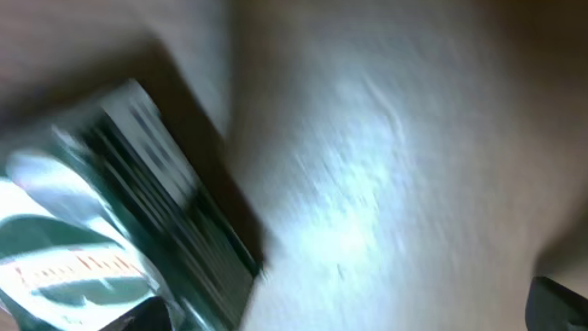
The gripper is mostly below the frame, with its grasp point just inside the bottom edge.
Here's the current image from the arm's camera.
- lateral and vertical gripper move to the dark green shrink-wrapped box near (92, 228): Left: 0.051 metres, up: 0.028 metres.
